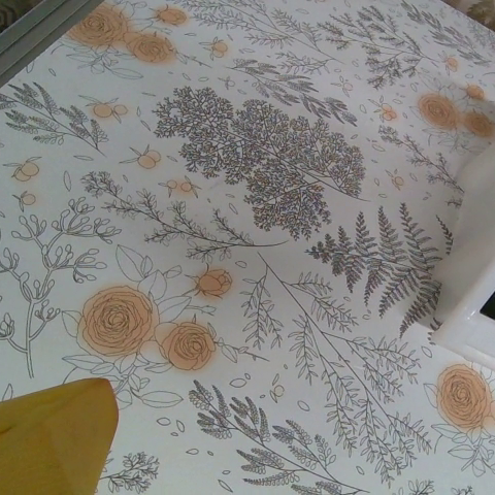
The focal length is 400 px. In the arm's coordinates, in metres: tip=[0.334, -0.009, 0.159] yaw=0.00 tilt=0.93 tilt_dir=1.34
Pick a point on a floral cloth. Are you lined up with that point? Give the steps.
Floral cloth: at (218, 200)
Where the gripper would land if it went straight down: (235, 420)
Gap right in the image ≈ -0.021 m
Gap up in the image ≈ 0.134 m
Image right, in the arm's axes = (cos(yaw), sin(yaw)) = (cos(0.00), sin(0.00)) = (1.000, 0.000)
Image up, in the arm's axes = (-sin(yaw), cos(yaw)) = (0.000, 1.000)
Move = gap right * image right + gap up * image up = -0.021 * (1.000, 0.000) + 0.134 * (0.000, 1.000) = (-0.021, 0.134) m
Goal = tip + move = (0.334, -0.009) + (-0.021, 0.134) = (0.313, 0.125) m
Length of the move = sqrt((-0.021)^2 + 0.134^2) = 0.136 m
Lined up (within 0.02 m)? 0.136 >= 0.02, so no
